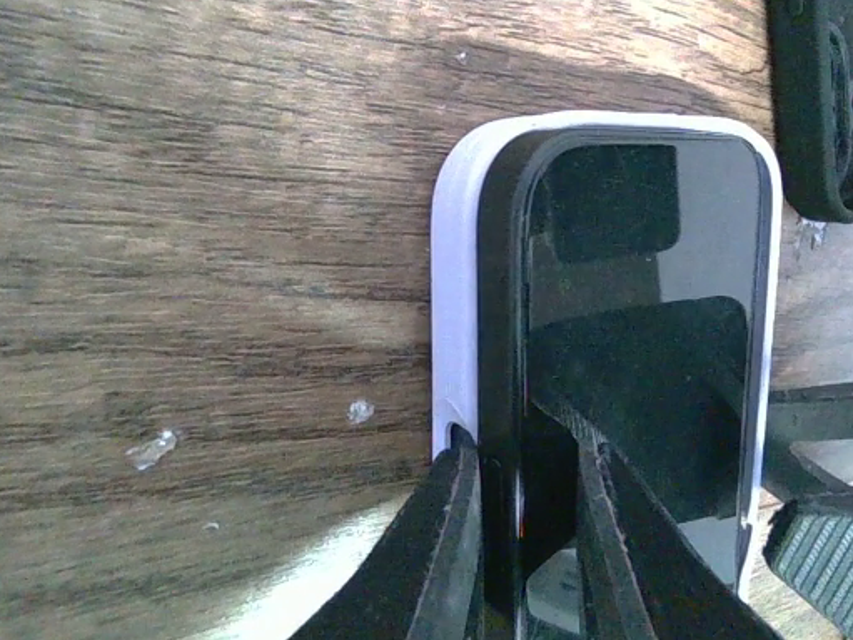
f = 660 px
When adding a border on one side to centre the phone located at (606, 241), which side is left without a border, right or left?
left
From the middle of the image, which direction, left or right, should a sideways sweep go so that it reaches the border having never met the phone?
left
